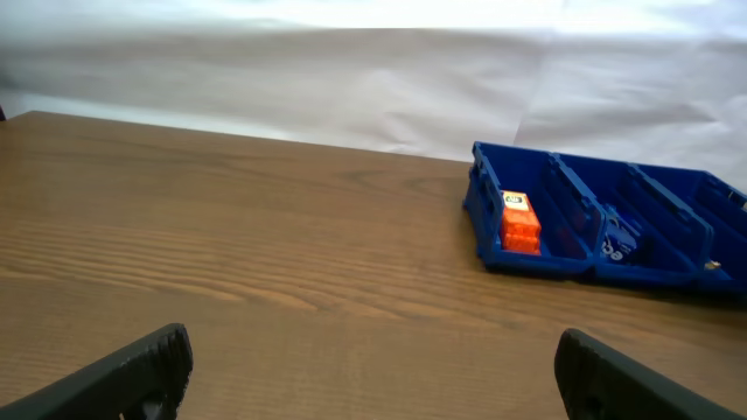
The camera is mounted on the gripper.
What's the lateral misalignment of the orange box at (519, 223) relative to the jaws? A rough figure will do. Tell me briefly.
Answer: Roughly 0.14 metres right.
Still short of the orange box at (519, 223) after the jaws advance 0.12 metres straight ahead?
Answer: Yes.
